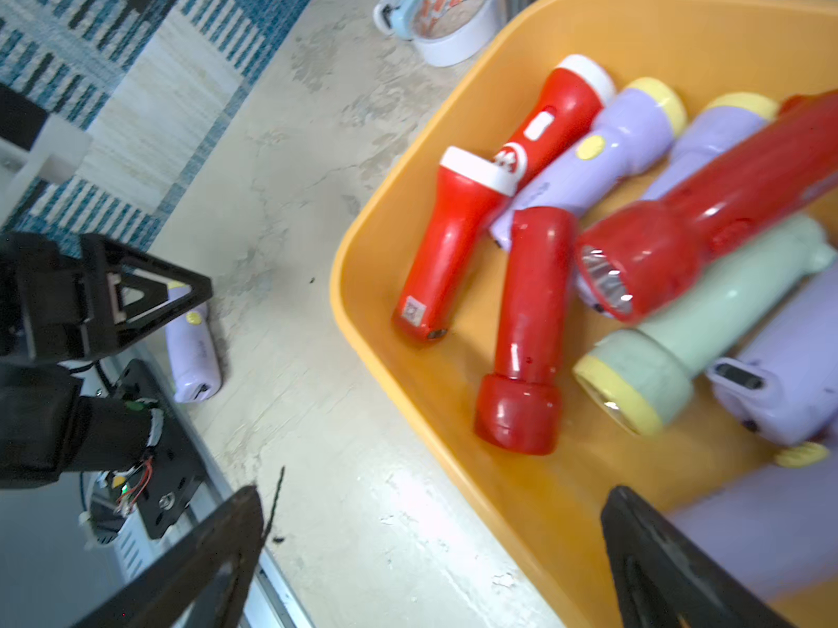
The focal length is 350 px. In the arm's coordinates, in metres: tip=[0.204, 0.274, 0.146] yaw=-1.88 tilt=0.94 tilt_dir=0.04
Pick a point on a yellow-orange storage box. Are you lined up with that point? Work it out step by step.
Yellow-orange storage box: pixel (373, 272)
Where the gripper would land if lowered straight down: (505, 498)
Offset right in the image ≈ -0.090 m
Offset up in the image ≈ 0.130 m
Image right, in the arm's axes = (cos(yaw), sin(yaw)) = (cos(-1.88), sin(-1.88)) = (-0.304, -0.953)
Image up, in the arm's axes = (-sin(yaw), cos(yaw)) = (0.953, -0.304)
Move = offset right · image right + offset up · image up = -0.090 · (-0.304, -0.953) + 0.130 · (0.953, -0.304) = (0.151, 0.046) m
New position = tip + move = (0.204, 0.274) + (0.151, 0.046) = (0.355, 0.320) m
Distance to move = √(0.151² + 0.046²) = 0.158 m
Lined up (within 0.02 m)? 0.158 ≥ 0.02, so no
